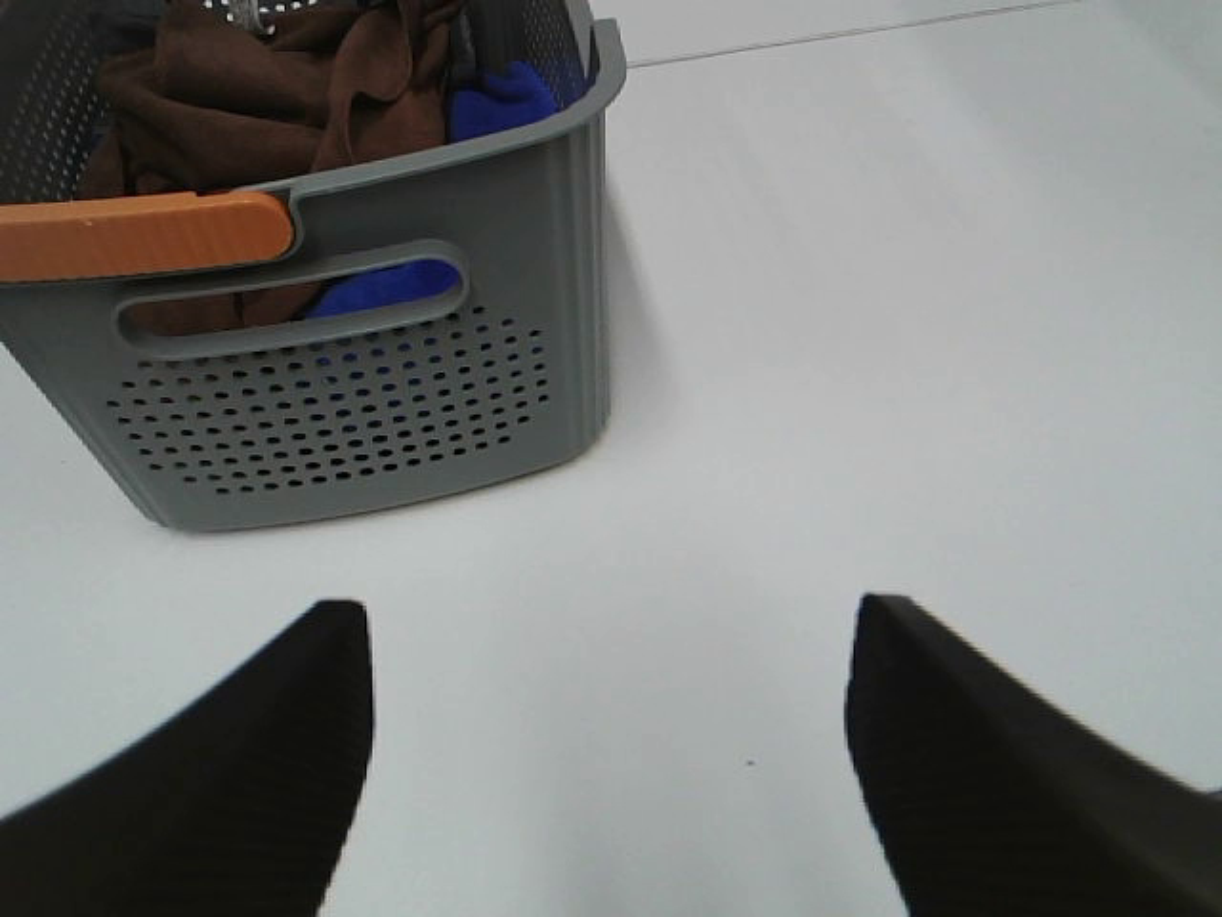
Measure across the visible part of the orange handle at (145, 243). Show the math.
True size ≈ 2.3 cm
Edge pixels: (142, 197), (148, 272)
Apparent size = √((148 - 142)² + (272 - 197)²) = 75 px
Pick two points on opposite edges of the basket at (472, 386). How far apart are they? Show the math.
True size ≈ 18.8 cm
Edge pixels: (52, 265), (600, 265)
Apparent size = 600 - 52 = 548 px
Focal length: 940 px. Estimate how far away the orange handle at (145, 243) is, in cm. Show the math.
Depth = focal length · true size / apparent size = 940 · 2.3 / 75 = 28.8 cm
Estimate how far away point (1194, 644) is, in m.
0.39
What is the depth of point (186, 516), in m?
0.43
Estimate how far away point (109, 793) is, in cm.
7.5
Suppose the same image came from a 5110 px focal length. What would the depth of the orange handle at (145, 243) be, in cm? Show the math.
Depth = focal length · true size / apparent size = 5110 · 2.3 / 75 = 156.7 cm
